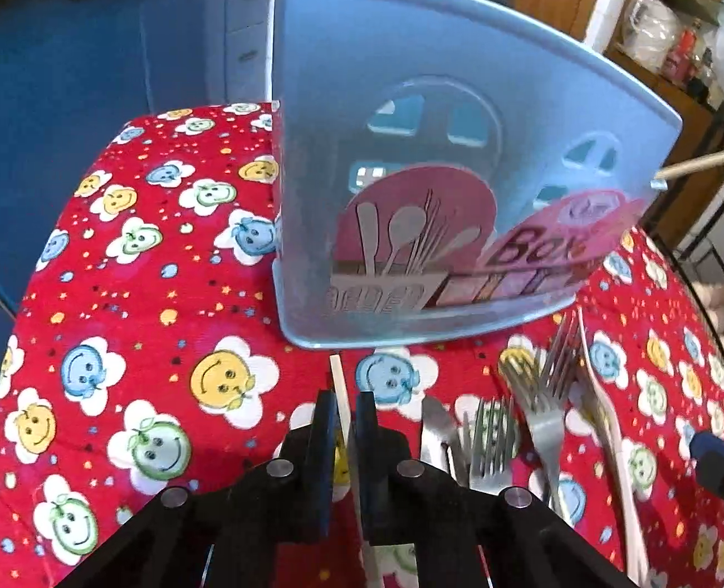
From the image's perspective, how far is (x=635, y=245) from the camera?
274mm

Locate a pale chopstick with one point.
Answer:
(337, 379)

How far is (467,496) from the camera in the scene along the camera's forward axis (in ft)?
0.226

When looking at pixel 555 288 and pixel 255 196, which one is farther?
pixel 255 196

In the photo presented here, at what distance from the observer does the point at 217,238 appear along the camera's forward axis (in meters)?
0.185

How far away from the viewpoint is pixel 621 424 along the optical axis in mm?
152

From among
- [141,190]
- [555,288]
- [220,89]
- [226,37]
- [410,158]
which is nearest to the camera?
[410,158]

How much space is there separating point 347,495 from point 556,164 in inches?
5.41

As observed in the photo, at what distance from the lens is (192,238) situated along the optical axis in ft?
0.599

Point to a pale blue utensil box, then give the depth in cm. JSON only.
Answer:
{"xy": [440, 152], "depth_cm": 8.1}

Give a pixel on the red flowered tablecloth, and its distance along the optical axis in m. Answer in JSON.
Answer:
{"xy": [145, 320], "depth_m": 0.146}

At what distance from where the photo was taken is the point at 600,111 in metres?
0.072

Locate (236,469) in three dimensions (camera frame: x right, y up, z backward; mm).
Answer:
(-49, -68, -115)

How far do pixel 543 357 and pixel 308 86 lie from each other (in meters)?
0.174

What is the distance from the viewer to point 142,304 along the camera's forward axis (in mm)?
150

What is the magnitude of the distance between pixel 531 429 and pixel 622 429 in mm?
86

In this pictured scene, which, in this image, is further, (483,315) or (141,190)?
(141,190)

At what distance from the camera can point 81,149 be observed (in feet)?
1.256

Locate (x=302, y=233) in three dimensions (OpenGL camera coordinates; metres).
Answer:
(-0.018, 0.019, -0.103)
